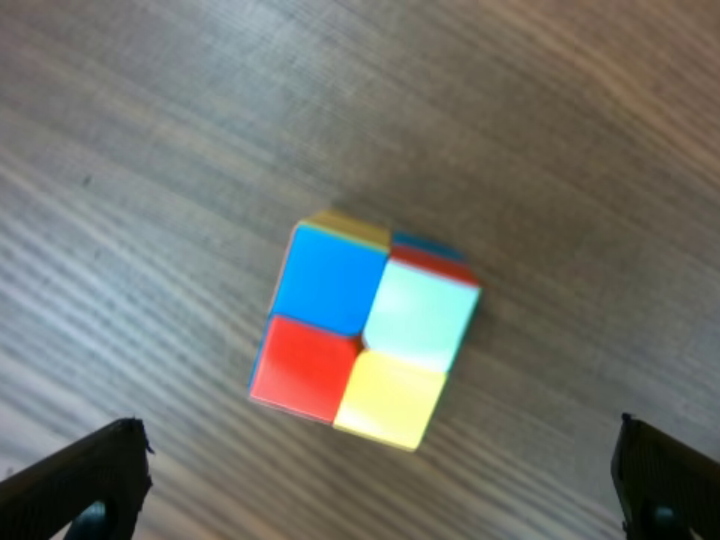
Point 123,192: more than 30cm from the lens or not? Reply YES or NO. Answer: NO
Give me the depth of point 470,263. Reply in plain English. Answer: Somewhere near 17.1cm.
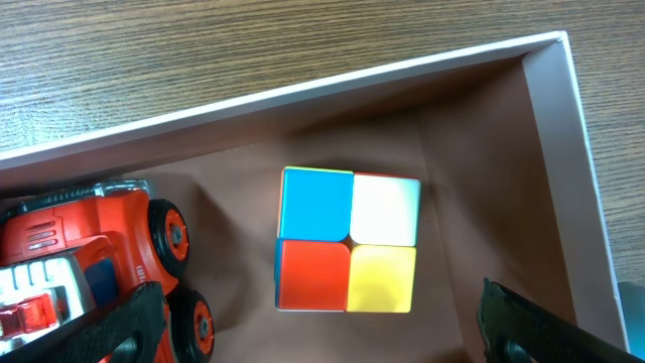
Point 126,26: more than 30cm from the lens or not? Reply YES or NO. Answer: NO
Give me the depth of point 534,349. Reply in plain English. Answer: Somewhere near 7.1cm.
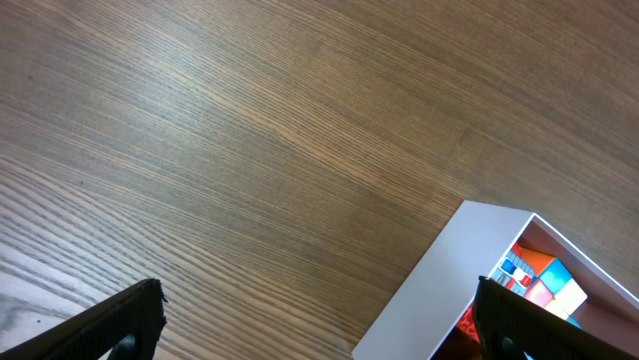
Point 197,265: more than 18cm from the lens or not? Reply YES or NO. Answer: YES
Give me the depth of point 192,223. Reply in plain English. Answer: Somewhere near 29.4cm.
